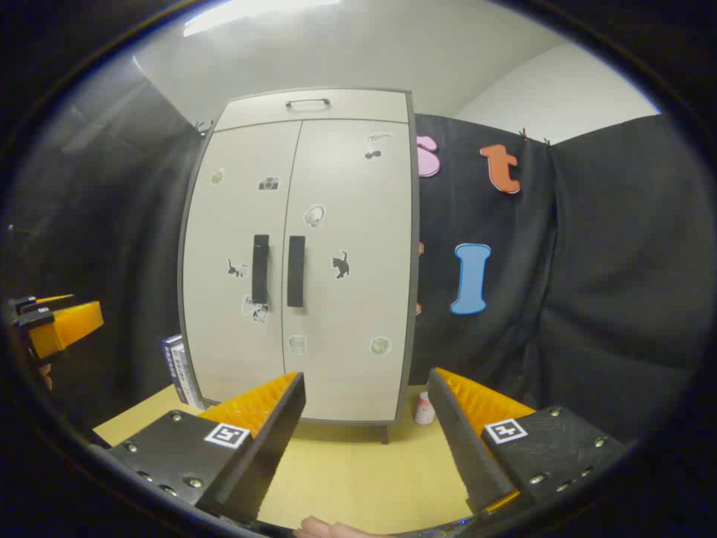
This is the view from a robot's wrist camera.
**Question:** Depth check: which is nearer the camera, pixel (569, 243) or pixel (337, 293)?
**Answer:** pixel (337, 293)

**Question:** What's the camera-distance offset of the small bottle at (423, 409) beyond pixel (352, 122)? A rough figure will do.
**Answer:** ~24 centimeters

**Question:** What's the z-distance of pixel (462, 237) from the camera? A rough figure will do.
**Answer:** ~86 centimeters

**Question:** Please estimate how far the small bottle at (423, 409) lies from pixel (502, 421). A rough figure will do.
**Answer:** ~82 centimeters

